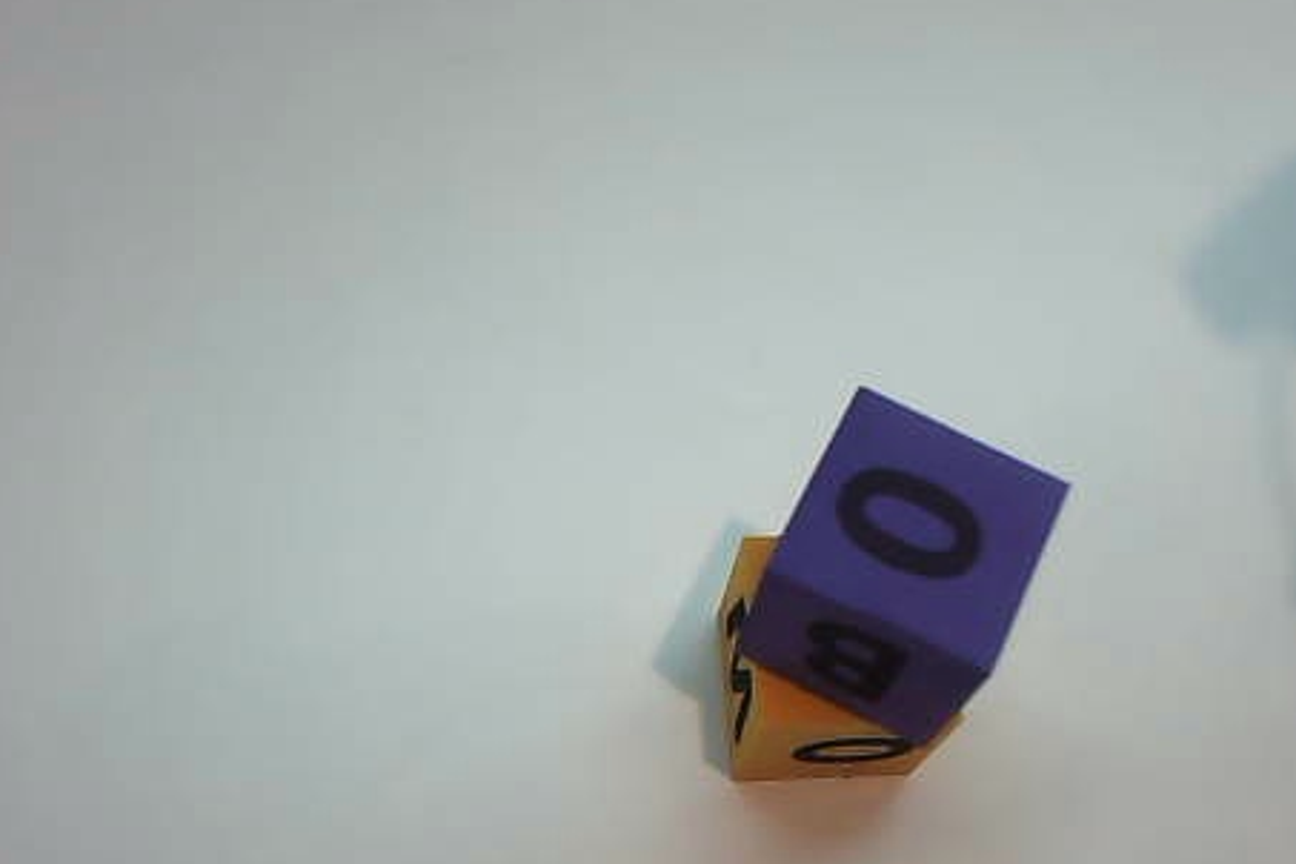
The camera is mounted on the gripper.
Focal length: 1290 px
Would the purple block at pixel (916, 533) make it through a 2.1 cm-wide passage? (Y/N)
N.

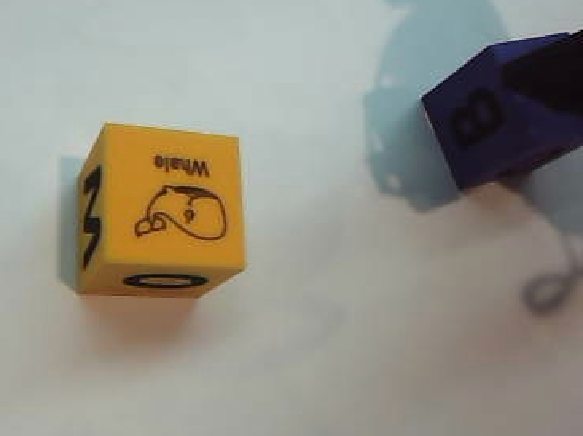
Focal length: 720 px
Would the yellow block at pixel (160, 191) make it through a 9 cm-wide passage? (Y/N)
Y.

